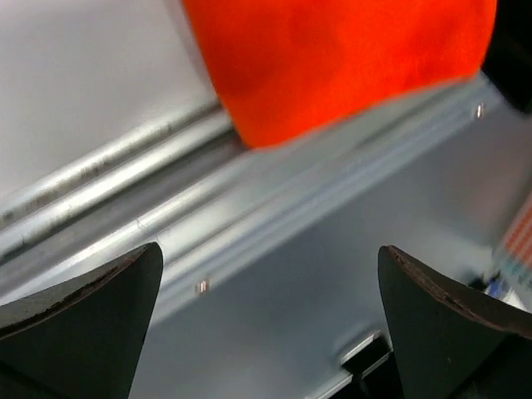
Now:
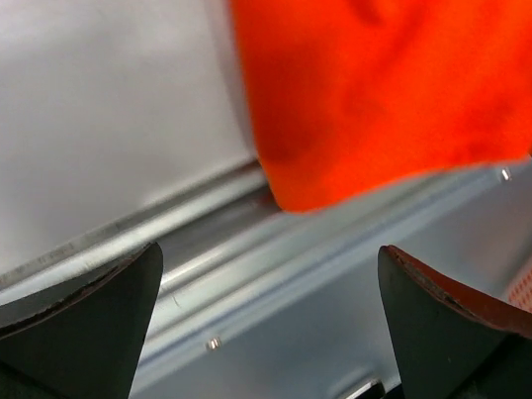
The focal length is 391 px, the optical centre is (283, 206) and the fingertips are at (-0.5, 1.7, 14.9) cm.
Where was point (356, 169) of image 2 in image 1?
[314, 102]
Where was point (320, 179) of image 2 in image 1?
[281, 114]
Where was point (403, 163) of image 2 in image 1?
[359, 92]
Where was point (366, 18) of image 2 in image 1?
out of view
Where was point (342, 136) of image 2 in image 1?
[294, 68]
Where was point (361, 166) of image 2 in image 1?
[318, 98]
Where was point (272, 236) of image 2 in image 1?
[246, 175]
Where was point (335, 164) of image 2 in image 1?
[293, 98]
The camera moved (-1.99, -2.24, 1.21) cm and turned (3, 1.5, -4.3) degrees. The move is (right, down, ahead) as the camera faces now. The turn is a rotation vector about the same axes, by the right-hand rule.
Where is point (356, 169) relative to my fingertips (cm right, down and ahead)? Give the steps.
In image 1: (314, 102)
Lens distortion: small
With the camera's turn undone = (314, 102) rotated by (-3, -1.5, 4.3) degrees = (310, 126)
Disparity in x = 310 − 356 = -46 px
Pixels from centre = 310 − 283 = 27 px
Depth = (focal length × move right − pixels from centre × move ahead) / disparity = (391 × (-1.99) − 27 × 1.21) / (-46) = (-778.09 − 32.67) / (-46) = -810.76 / (-46) = 17.6 cm
Right of the camera = (x − centre x) × depth / focal length = (356 − 283) × 17.6 / 391 = 3.3 cm
Down from the camera = (y − centre y) × depth / focal length = (169 − 206) × 17.6 / 391 = -1.7 cm
From the fingertips = (right, down, depth) − fingertips = (3.3, -1.7, 17.6) − (-0.5, 1.7, 14.9) = (3.8, -3.4, 2.7) cm
Between the fingers? no
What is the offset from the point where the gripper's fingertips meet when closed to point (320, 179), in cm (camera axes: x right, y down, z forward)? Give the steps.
In image 1: (281, 114)
Lens distortion: small
With the camera's turn undone = (281, 114) rotated by (-3, -1.5, 4.3) degrees = (277, 135)
Disparity in y = 135 − 179 = -44 px
Pixels from centre = 135 − 206 = -71 px
Depth = (focal length × move down − pixels from centre × move ahead) / disparity = (391 × (-2.24) − (-71) × 1.21) / (-44) = (-875.84 − (-85.91)) / (-44) = -789.93 / (-44) = 18.0 cm
Right of the camera = (x − centre x) × depth / focal length = (320 − 283) × 18.0 / 391 = 1.7 cm
Down from the camera = (y − centre y) × depth / focal length = (179 − 206) × 18.0 / 391 = -1.2 cm
From the fingertips = (right, down, depth) − fingertips = (1.7, -1.2, 18.0) − (-0.5, 1.7, 14.9) = (2.2, -2.9, 3.1) cm
Between the fingers? no
